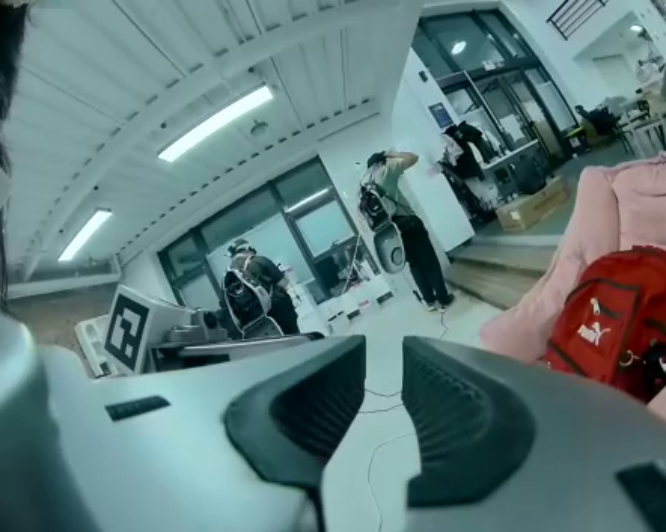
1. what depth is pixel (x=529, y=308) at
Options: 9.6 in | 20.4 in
20.4 in
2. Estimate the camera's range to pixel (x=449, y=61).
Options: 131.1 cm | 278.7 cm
278.7 cm
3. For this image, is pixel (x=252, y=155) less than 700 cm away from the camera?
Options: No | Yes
Yes
